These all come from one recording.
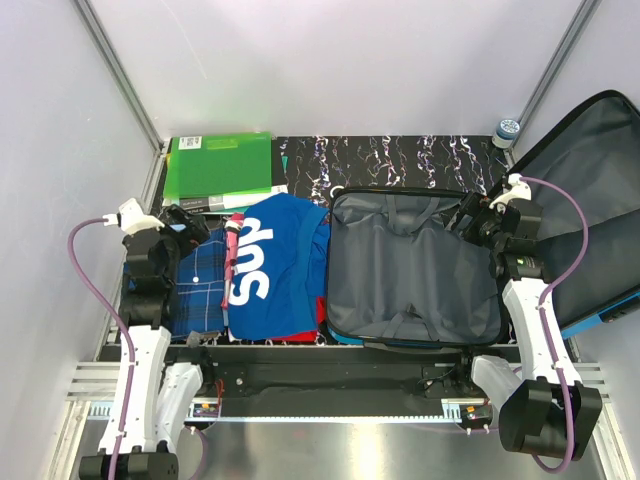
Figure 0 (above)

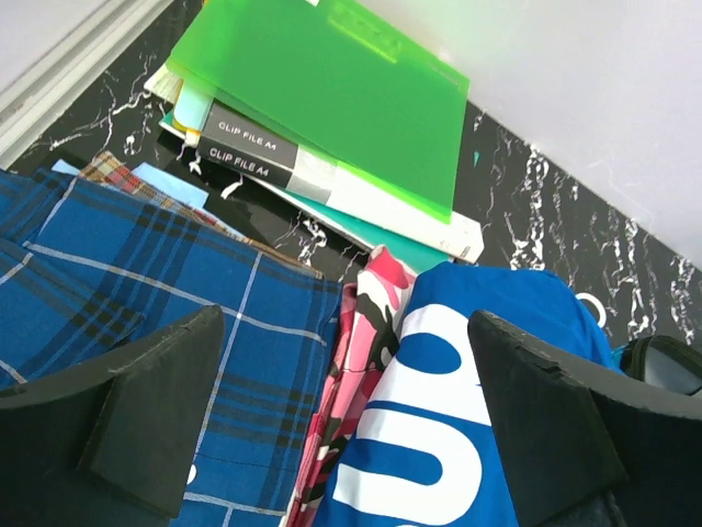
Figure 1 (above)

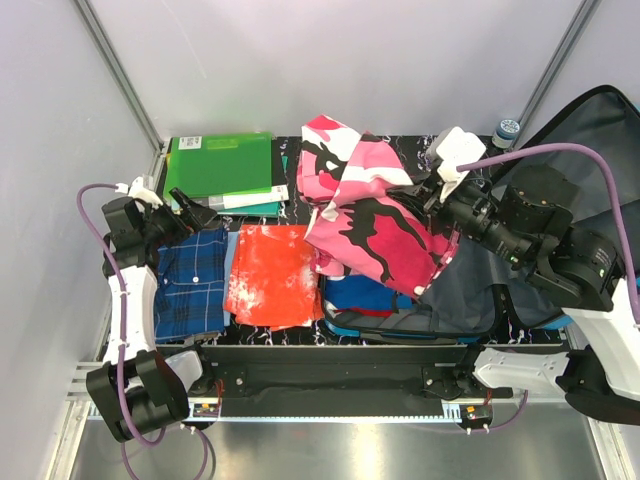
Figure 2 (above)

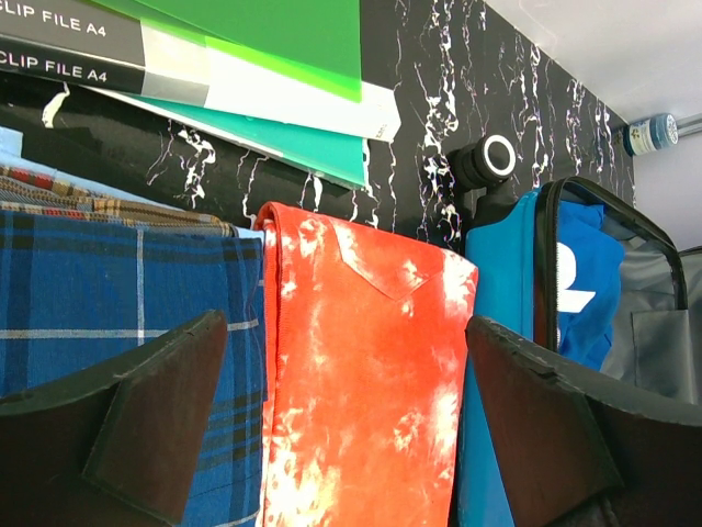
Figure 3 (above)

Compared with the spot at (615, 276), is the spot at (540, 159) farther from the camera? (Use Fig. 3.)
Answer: Yes.
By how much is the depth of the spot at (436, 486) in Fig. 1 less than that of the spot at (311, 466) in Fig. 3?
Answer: 2.0 in.
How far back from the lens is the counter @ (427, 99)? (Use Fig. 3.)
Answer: 19.2 in.
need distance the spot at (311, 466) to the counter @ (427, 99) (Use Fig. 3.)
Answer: 15.7 in.
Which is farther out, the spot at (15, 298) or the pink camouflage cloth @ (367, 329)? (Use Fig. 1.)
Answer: The pink camouflage cloth @ (367, 329).
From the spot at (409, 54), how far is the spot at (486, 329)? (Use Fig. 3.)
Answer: 17.1 in.
